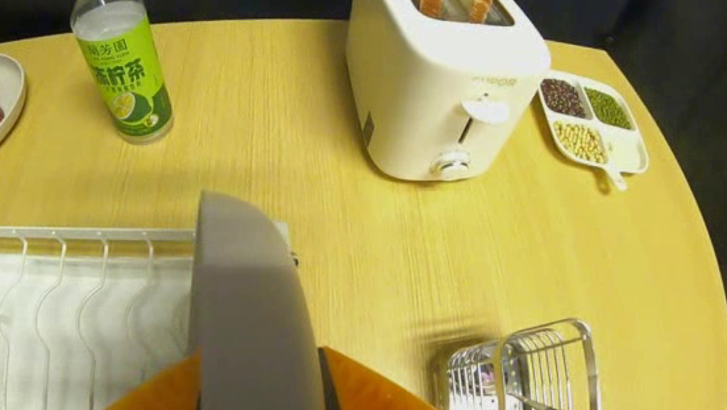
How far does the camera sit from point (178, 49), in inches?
17.5 in
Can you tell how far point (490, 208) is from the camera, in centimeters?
39.6 cm
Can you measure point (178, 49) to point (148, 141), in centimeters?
16.7 cm
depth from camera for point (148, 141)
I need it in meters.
0.363 m
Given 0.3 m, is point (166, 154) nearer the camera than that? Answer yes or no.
no
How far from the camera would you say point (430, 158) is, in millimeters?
354 mm
